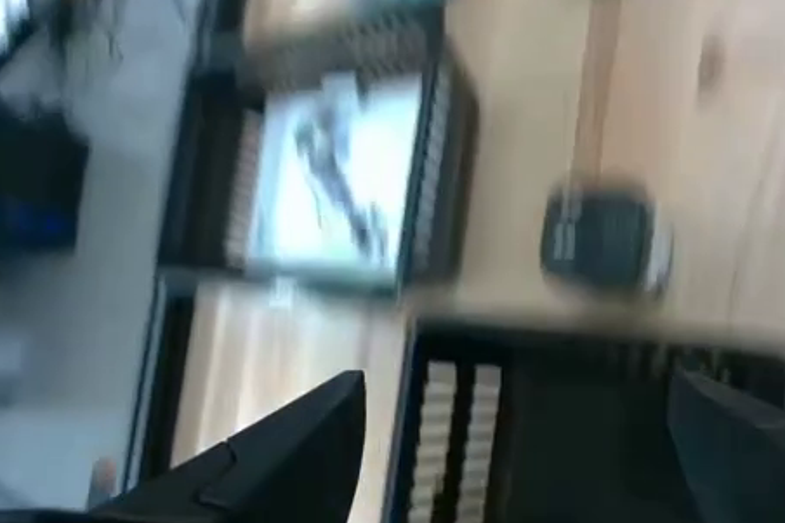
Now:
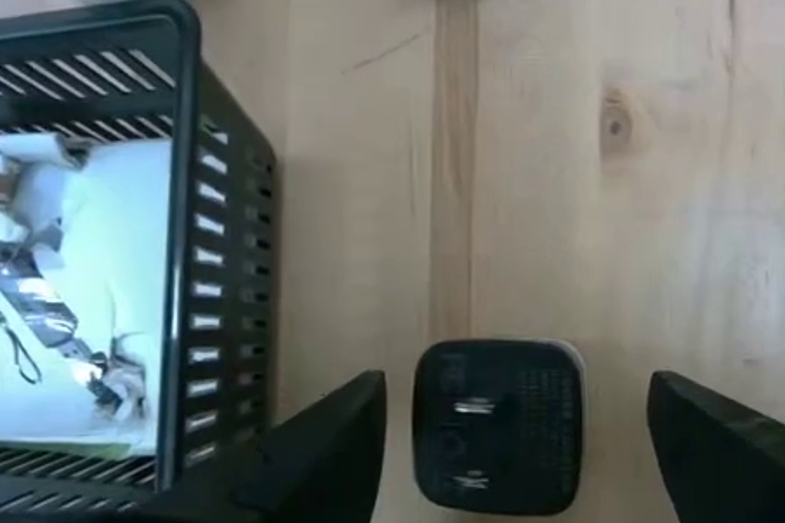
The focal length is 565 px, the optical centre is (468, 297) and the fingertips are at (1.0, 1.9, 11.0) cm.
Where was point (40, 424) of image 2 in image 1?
[329, 256]
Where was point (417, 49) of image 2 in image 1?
[577, 27]
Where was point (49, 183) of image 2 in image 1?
[347, 104]
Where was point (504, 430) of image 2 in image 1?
[598, 240]
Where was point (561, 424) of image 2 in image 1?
[634, 238]
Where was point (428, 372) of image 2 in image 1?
[555, 209]
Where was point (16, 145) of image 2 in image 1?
[333, 77]
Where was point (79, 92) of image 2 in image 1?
[369, 51]
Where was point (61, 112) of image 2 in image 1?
[359, 62]
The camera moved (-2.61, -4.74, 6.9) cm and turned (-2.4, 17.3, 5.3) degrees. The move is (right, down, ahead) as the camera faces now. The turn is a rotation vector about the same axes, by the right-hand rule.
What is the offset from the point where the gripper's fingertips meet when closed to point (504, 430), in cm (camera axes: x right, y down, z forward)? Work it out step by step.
Match in image 1: (598, 240)
Lens distortion: small
With the camera's turn undone = (598, 240) rotated by (2.4, -17.3, -5.3) degrees = (419, 214)
Parallax in y = 214 - 430 = -216 px
Pixels from centre = 214 - 297 = -83 px
Depth = (focal length × move down - pixels from centre × move ahead) / parallax = (565 × (-4.74) - (-83) × 6.9) / (-216) = (-2678.1 - (-572.7)) / (-216) = -2105.4 / (-216) = 9.7 cm
Right of the camera = (x - centre x) × depth / focal length = (504 - 468) × 9.7 / 565 = 0.6 cm
Down from the camera = (y - centre y) × depth / focal length = (430 - 297) × 9.7 / 565 = 2.3 cm
From the fingertips = (right, down, depth) - fingertips = (0.6, 2.3, 9.7) - (1.0, 1.9, 11.0) = (-0.4, 0.4, -1.3) cm
Is that point where the fingertips would close? yes
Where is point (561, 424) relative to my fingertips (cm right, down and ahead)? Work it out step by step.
Match in image 1: (634, 238)
Lens distortion: small
With the camera's turn undone = (634, 238) rotated by (2.4, -17.3, -5.3) degrees = (453, 210)
Parallax in y = 210 - 424 = -214 px
Pixels from centre = 210 - 297 = -87 px
Depth = (focal length × move down - pixels from centre × move ahead) / parallax = (565 × (-4.74) - (-87) × 6.9) / (-214) = (-2678.1 - (-600.3)) / (-214) = -2077.8 / (-214) = 9.7 cm
Right of the camera = (x - centre x) × depth / focal length = (561 - 468) × 9.7 / 565 = 1.6 cm
Down from the camera = (y - centre y) × depth / focal length = (424 - 297) × 9.7 / 565 = 2.2 cm
From the fingertips = (right, down, depth) - fingertips = (1.6, 2.2, 9.7) - (1.0, 1.9, 11.0) = (0.6, 0.3, -1.3) cm
Is that point where the fingertips would close? yes
